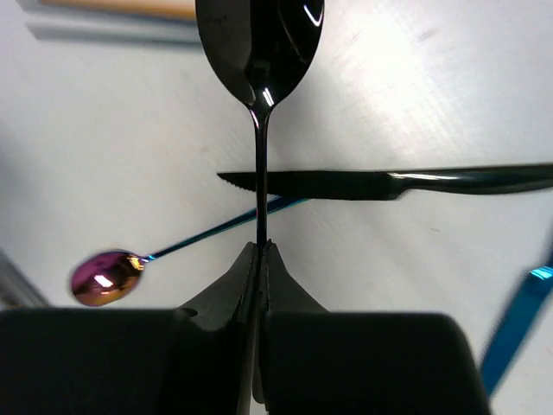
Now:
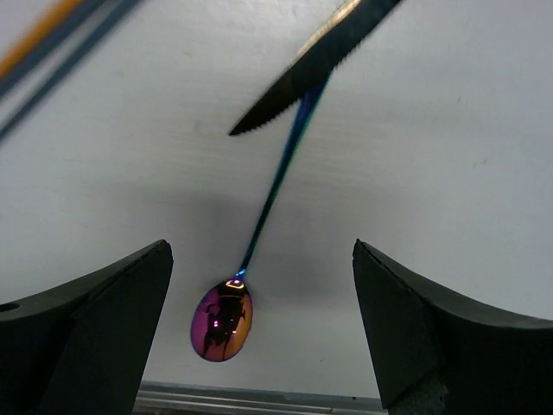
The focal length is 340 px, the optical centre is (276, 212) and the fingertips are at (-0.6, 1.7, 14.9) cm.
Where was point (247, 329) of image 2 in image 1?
[117, 297]
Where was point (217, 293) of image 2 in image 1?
[118, 258]
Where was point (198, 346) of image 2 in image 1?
[75, 285]
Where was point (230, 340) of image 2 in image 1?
[99, 295]
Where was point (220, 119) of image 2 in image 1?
[220, 159]
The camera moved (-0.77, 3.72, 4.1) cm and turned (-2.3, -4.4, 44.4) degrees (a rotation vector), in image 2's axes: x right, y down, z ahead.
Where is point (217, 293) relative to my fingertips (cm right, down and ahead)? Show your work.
In image 1: (118, 258)
Lens distortion: small
Without the rotation = (118, 258) rotated by (2.3, 4.4, -44.4) degrees = (216, 329)
Disparity in y = 329 - 293 = 36 px
Pixels from centre = 329 - 212 = 117 px
Depth = (focal length * move down - pixels from centre * move ahead) / disparity = (340 * 3.72 - 117 * 4.1) / 36 = (1264.8 - 479.7) / 36 = 785.1 / 36 = 21.8 cm
Right of the camera = (x - centre x) * depth / focal length = (217 - 276) * 21.8 / 340 = -3.8 cm
Down from the camera = (y - centre y) * depth / focal length = (293 - 212) * 21.8 / 340 = 5.2 cm
Offset = (right, down, depth) - fingertips = (-3.8, 5.2, 21.8) - (-0.6, 1.7, 14.9) = (-3.2, 3.5, 6.9) cm
Between the fingers? no
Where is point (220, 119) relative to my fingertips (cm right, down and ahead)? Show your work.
In image 1: (220, 159)
Lens distortion: small
Without the rotation = (220, 159) rotated by (2.3, 4.4, -44.4) degrees = (218, 191)
Disparity in y = 191 - 119 = 72 px
Pixels from centre = 191 - 212 = -21 px
Depth = (focal length * move down - pixels from centre * move ahead) / disparity = (340 * 3.72 - (-21) * 4.1) / 72 = (1264.8 - (-86.1)) / 72 = 1350.9 / 72 = 18.8 cm
Right of the camera = (x - centre x) * depth / focal length = (220 - 276) * 18.8 / 340 = -3.1 cm
Down from the camera = (y - centre y) * depth / focal length = (119 - 212) * 18.8 / 340 = -5.1 cm
Offset = (right, down, depth) - fingertips = (-3.1, -5.1, 18.8) - (-0.6, 1.7, 14.9) = (-2.5, -6.8, 3.9) cm
Between the fingers? no
